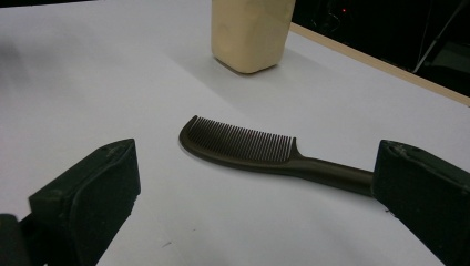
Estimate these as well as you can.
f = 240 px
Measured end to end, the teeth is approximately 9.2 centimetres.
